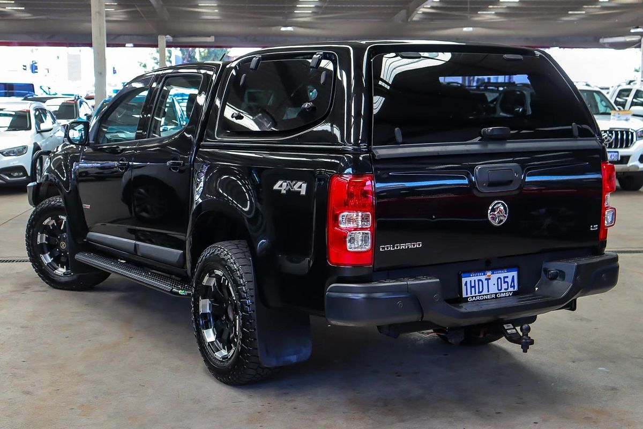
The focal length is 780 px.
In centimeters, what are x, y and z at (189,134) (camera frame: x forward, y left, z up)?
(459, 77, 47)

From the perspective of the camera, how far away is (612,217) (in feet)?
13.5

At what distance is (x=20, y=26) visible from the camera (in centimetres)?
3962

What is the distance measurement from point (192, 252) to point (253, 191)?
0.83 metres

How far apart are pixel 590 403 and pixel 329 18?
34.9 m

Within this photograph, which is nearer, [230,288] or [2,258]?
[230,288]

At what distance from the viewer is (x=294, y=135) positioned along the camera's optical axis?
380 cm

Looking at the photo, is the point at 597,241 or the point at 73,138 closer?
the point at 597,241

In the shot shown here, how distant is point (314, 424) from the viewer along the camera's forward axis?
365 cm

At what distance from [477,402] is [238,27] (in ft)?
125

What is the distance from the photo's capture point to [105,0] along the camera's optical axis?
32.9 meters

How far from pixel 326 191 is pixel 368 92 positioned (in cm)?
49

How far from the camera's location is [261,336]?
3.85m

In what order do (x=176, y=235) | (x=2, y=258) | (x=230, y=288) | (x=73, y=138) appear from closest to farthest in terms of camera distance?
(x=230, y=288), (x=176, y=235), (x=73, y=138), (x=2, y=258)

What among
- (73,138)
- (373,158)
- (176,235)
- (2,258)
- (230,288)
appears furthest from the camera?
(2,258)

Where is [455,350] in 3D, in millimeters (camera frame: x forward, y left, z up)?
(4746, -815, -828)

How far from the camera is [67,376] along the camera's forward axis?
14.2 feet

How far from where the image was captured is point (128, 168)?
5.15 m

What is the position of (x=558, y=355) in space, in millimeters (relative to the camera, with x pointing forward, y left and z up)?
(4668, -1416, -840)

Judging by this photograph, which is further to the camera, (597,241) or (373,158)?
(597,241)

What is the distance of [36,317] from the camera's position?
5527 millimetres

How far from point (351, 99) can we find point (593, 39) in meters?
45.7

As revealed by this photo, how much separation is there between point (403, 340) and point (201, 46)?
135ft
